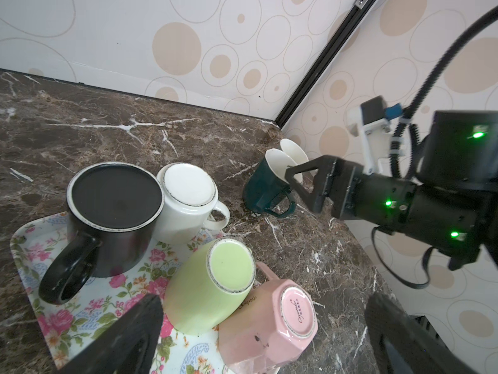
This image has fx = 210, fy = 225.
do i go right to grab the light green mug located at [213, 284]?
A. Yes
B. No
B
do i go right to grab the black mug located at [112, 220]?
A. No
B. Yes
A
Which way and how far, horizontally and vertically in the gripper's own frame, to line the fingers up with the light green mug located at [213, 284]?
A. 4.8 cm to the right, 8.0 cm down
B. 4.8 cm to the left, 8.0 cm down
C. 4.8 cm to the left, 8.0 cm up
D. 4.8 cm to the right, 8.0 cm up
B
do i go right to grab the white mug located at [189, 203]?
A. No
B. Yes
A
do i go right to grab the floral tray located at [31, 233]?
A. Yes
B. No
B
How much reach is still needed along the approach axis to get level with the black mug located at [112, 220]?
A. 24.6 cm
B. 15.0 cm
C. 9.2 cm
C
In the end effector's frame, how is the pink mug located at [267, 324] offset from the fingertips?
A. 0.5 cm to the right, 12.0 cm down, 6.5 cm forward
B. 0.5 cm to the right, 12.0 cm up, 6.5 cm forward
A
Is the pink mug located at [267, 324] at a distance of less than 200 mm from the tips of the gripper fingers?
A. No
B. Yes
B
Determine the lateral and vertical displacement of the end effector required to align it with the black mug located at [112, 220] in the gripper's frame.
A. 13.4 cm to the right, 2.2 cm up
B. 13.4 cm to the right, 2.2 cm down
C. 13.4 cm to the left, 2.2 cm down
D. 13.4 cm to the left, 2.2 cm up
C
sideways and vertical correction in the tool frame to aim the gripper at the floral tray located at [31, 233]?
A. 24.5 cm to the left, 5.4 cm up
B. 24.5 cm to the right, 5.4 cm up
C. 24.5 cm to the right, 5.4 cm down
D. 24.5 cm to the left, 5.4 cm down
D
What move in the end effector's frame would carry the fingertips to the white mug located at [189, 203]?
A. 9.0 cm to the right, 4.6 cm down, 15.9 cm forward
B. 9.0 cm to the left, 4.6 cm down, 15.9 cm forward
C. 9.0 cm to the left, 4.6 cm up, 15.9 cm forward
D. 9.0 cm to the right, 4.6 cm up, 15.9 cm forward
B
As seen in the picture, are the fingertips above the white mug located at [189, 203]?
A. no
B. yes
A
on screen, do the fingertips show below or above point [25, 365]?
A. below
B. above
B
